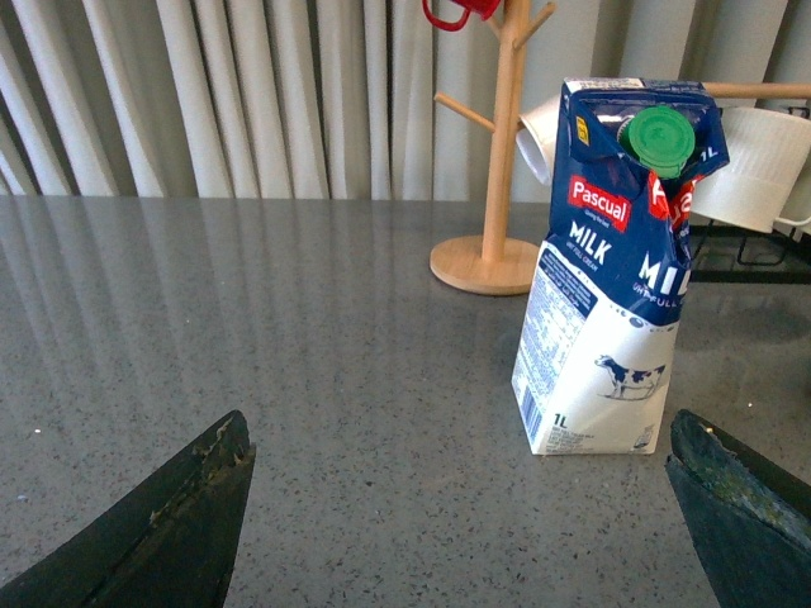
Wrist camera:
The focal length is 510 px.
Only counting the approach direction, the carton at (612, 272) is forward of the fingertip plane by 14 cm.
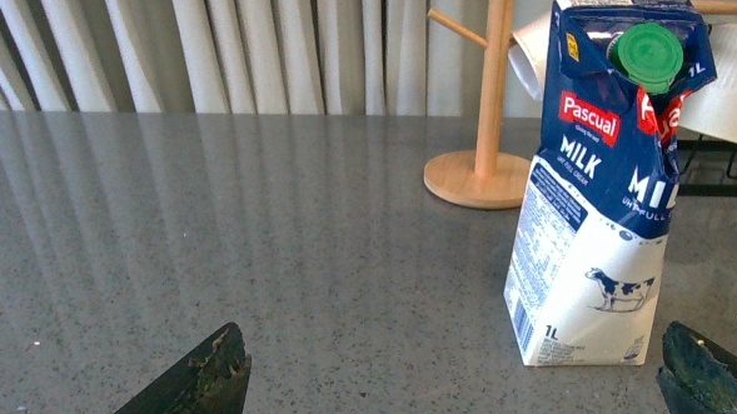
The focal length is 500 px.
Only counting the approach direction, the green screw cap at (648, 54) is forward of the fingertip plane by 15 cm.
